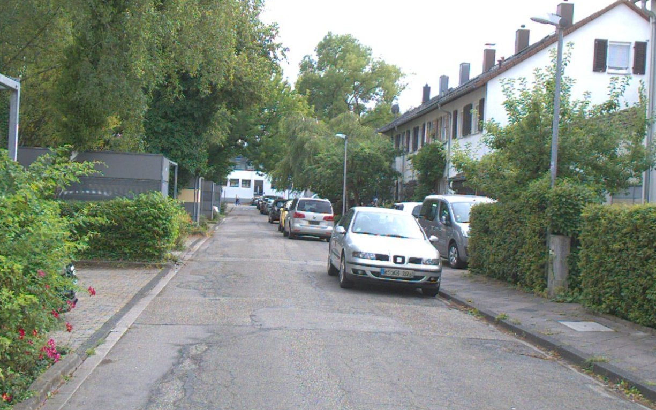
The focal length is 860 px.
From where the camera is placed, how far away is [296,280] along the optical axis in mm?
15907

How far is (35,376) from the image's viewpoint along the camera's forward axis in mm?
6781

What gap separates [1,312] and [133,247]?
1223 centimetres

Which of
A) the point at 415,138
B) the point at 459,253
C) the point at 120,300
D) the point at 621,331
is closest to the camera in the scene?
the point at 621,331

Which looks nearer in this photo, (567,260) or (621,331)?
(621,331)

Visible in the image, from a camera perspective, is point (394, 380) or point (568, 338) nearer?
point (394, 380)

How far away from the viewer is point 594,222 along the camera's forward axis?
42.5ft

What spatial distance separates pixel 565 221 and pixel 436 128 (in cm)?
2753

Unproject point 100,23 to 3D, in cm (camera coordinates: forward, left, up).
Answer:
(1815, 486, 370)

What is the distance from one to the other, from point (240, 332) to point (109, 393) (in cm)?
319

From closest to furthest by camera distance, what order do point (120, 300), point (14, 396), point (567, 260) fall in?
point (14, 396) < point (120, 300) < point (567, 260)

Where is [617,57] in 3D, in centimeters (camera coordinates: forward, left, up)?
(3397, -1112, 544)

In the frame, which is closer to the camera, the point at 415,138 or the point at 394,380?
the point at 394,380

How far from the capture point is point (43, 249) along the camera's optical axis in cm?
646

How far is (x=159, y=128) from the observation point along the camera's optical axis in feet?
109

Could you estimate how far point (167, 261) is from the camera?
18.4 metres

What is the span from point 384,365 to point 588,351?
2563mm

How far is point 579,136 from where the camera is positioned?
18273 mm

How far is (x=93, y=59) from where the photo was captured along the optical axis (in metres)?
18.2

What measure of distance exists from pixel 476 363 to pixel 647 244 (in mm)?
4269

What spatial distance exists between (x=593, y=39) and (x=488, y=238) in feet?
59.9

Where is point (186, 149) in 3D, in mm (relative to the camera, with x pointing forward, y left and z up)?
(33062, 5461, 2062)

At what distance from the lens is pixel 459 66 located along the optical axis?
53209 millimetres
